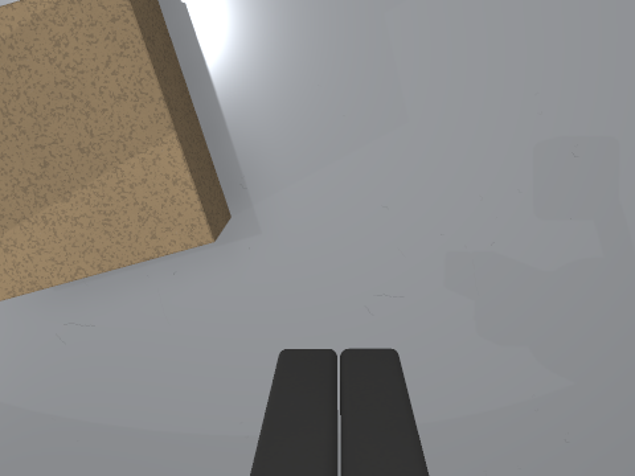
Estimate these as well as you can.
viewer distance to the box at (58, 143) = 0.27 metres
camera proximity pixel (498, 341) vs pixel (230, 8) = pixel (230, 8)
depth to pixel (585, 168) = 0.33 metres
